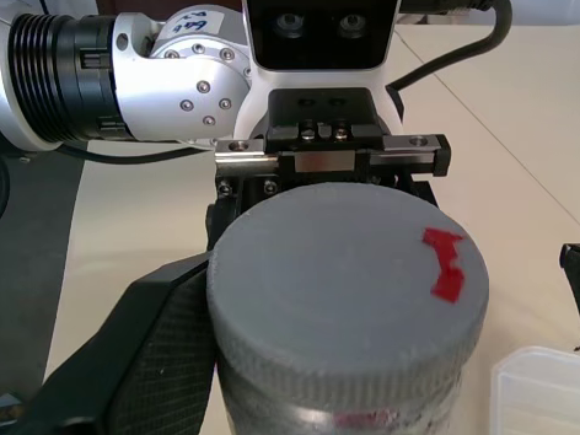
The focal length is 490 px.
Do you know how wide the grey lid is? [cm] Number only. 4.6
How much distance separates the camera from the grey lid? [cm] Number only. 7.5
